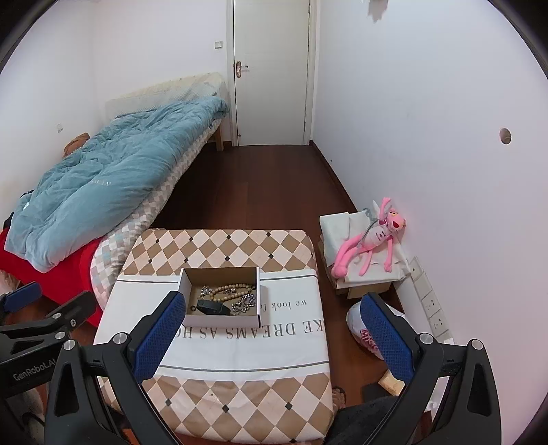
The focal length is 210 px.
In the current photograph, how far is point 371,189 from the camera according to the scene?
109.7 centimetres

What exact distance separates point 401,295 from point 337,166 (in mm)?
1179

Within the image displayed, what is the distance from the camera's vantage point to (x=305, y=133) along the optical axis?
2.29 meters

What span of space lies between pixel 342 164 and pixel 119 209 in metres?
1.49

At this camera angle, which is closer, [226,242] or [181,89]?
[226,242]

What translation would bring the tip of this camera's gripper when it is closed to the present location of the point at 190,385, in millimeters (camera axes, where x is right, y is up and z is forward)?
(-164, -270, 188)

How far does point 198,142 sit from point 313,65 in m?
1.54

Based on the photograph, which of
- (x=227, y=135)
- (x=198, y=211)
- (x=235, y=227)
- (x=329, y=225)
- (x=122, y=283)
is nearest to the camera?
(x=122, y=283)

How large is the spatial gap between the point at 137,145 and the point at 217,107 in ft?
2.87

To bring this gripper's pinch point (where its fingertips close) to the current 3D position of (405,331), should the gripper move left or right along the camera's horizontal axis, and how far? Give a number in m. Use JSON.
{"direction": "right", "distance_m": 0.055}

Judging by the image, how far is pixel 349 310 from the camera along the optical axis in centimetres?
85.7

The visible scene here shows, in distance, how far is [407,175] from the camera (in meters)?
0.75

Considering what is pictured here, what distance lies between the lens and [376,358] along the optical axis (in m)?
0.72

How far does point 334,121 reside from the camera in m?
1.54

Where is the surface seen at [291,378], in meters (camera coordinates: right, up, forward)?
(0.038, -0.287, 0.343)

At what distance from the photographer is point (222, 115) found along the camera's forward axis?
1.79 m

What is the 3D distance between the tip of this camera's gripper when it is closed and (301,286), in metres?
0.40

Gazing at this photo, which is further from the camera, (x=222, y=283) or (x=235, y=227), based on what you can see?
(x=235, y=227)

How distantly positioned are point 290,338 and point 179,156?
1036 mm

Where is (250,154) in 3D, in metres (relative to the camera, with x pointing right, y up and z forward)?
(-0.239, 0.857, 2.187)

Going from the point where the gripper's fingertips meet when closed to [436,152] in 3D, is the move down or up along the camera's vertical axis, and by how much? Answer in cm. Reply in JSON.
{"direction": "up", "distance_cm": 32.5}

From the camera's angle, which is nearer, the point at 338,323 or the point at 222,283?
the point at 222,283

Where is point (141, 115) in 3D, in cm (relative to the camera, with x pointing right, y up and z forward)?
(-133.7, 120.3, 160.3)

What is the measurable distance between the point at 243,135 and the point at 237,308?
226.9 centimetres

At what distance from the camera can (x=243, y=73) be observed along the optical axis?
5.725 feet

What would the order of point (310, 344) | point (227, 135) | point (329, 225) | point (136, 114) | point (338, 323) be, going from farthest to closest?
1. point (227, 135)
2. point (136, 114)
3. point (329, 225)
4. point (338, 323)
5. point (310, 344)

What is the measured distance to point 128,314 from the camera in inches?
16.49
